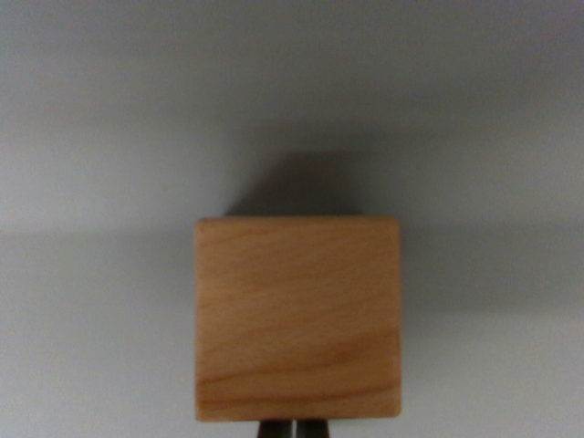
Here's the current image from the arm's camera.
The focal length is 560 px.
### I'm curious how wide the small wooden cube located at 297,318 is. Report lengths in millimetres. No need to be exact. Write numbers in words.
forty-three millimetres

